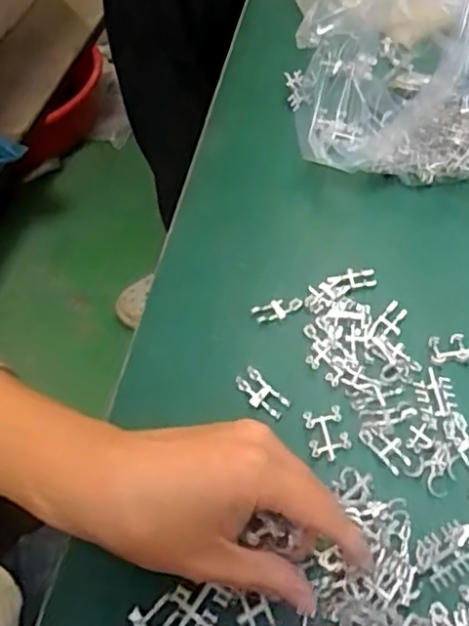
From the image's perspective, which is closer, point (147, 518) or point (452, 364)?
point (147, 518)

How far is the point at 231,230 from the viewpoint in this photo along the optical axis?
465mm

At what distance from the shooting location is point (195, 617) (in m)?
0.344

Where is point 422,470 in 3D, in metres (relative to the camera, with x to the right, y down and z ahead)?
(0.108, 0.086, 0.365)

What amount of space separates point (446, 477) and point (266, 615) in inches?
4.56

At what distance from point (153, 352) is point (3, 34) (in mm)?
1316

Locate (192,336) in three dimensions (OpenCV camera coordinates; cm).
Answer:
(-2.4, 1.2, 42.4)

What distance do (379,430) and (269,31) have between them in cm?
42.4

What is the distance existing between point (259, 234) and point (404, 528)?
0.217 m

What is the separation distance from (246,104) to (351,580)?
1.263 feet

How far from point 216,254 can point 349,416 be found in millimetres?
145

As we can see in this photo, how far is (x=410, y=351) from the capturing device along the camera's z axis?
0.406 m

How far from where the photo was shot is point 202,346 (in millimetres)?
421

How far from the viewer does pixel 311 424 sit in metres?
0.385

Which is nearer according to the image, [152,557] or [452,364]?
[152,557]

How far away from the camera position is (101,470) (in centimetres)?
30.6

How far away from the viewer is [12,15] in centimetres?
146.0

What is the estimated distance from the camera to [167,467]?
0.298 metres

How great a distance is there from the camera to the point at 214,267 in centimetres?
44.6

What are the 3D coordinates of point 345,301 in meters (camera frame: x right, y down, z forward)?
(0.076, -0.009, 0.427)
